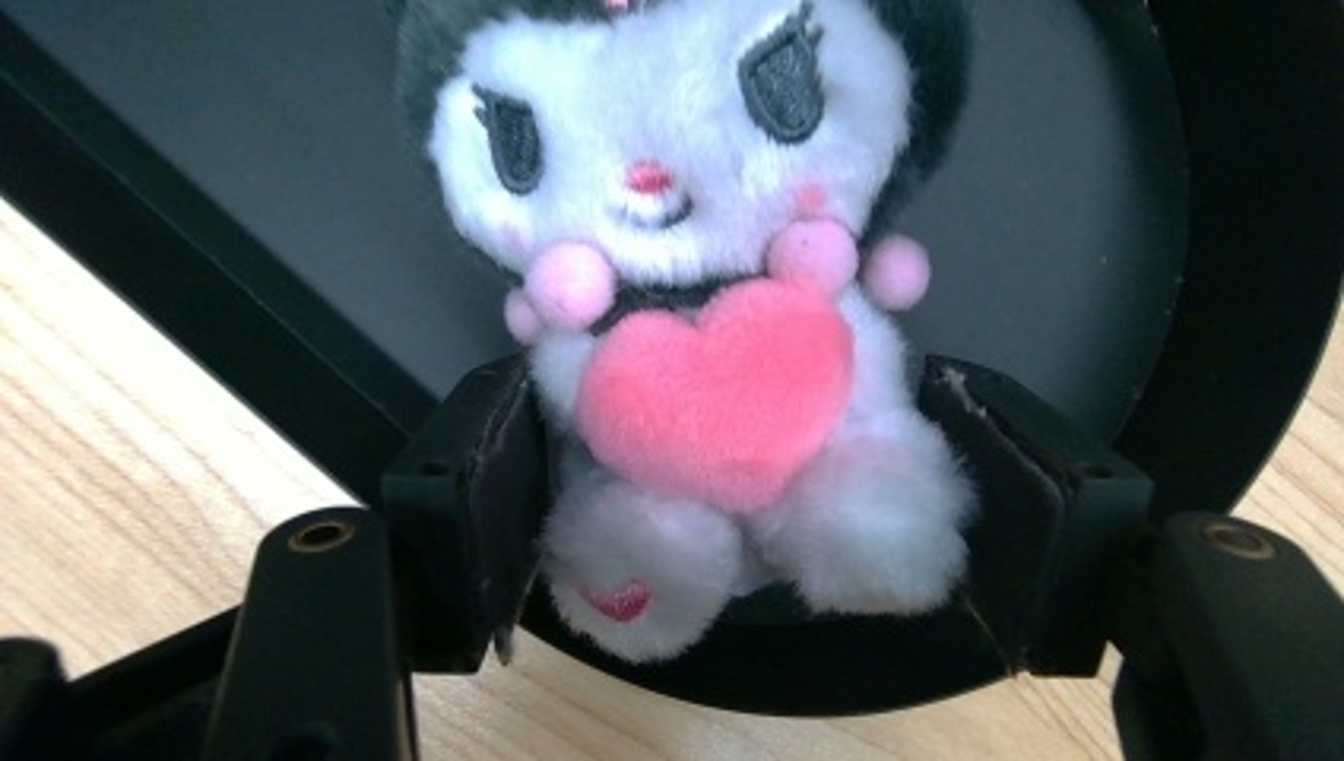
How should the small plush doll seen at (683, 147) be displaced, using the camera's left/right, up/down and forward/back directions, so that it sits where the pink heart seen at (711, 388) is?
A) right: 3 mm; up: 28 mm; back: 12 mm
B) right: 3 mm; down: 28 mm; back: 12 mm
B
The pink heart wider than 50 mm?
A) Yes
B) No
B
